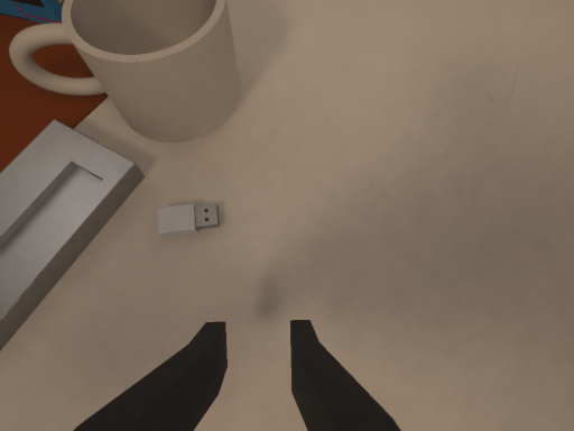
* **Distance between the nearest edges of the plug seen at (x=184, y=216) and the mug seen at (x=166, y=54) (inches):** 1.7 inches
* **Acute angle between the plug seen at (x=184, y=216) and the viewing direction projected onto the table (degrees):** 85°
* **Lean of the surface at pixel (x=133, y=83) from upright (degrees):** 1°
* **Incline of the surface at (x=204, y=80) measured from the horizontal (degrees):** 89°
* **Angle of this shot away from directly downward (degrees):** 24°
